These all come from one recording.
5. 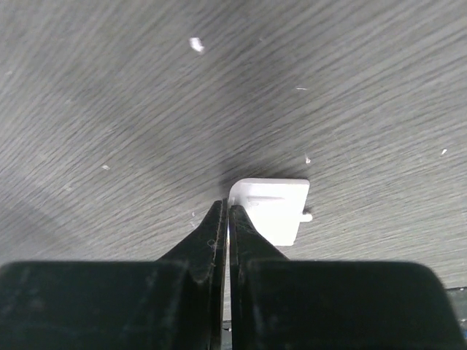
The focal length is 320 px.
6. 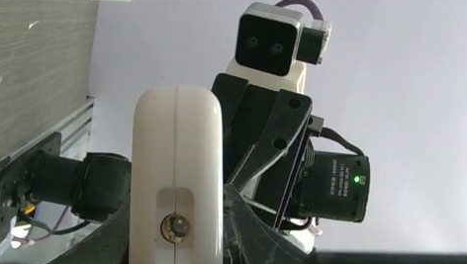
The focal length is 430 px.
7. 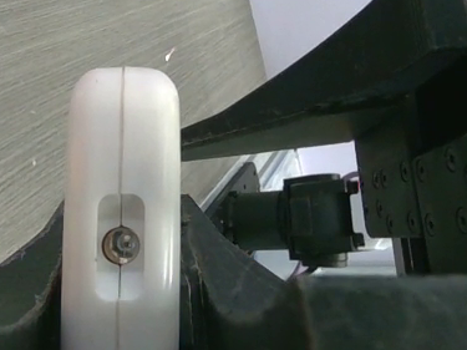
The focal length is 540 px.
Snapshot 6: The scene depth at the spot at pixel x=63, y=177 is 53.2 cm.
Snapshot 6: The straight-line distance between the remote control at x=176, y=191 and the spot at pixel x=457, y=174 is 97.3 cm.
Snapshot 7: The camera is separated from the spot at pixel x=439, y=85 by 15.4 cm.
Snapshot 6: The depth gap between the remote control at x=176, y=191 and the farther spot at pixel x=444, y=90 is 79.3 cm.
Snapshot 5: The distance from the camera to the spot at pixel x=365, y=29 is 9.1 cm.
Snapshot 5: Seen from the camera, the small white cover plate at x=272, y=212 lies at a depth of 14.7 cm.
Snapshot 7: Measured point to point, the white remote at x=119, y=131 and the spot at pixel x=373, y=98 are 9.2 cm apart.
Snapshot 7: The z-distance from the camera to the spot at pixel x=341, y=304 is 3.9 cm.
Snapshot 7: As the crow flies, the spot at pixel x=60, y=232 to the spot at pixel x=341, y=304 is 7.6 cm.
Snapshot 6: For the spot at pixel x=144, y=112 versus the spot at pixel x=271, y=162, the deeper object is the spot at pixel x=271, y=162.
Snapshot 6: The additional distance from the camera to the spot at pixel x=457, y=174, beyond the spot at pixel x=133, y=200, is 84.7 cm.
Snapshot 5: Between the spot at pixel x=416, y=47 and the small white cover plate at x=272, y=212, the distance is 8.6 cm.
